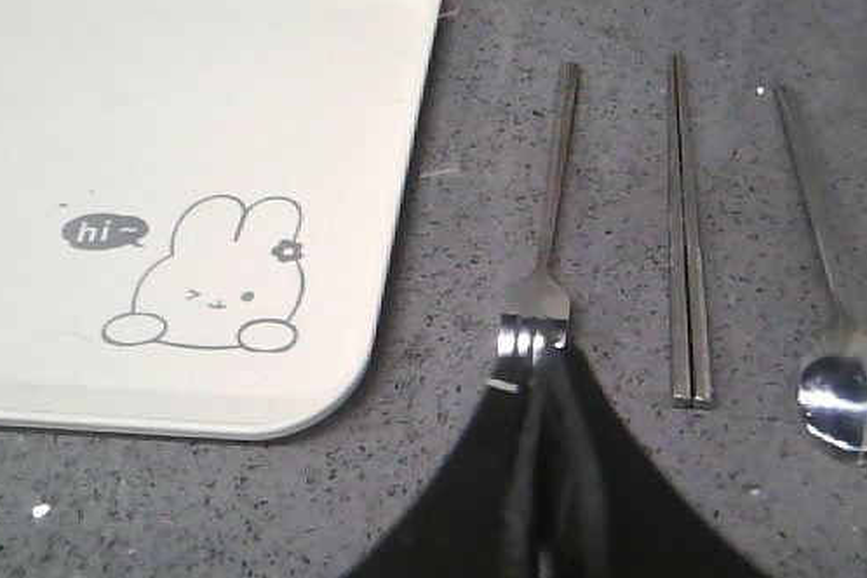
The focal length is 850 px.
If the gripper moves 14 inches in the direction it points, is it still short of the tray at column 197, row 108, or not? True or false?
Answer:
false
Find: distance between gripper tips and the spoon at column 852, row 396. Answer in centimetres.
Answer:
Distance is 21.3 centimetres.
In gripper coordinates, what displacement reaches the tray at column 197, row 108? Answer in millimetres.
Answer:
The gripper should go 150 millimetres to the left, 31 millimetres down and 267 millimetres forward.
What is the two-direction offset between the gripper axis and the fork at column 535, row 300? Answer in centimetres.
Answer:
To line the gripper up with the fork at column 535, row 300 in its own frame, it should move 0.1 centimetres to the left and 8.2 centimetres down.
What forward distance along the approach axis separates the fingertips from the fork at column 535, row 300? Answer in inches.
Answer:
It's 7.3 inches.
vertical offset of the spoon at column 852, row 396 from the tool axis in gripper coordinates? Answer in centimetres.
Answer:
Shift 10.1 centimetres down.
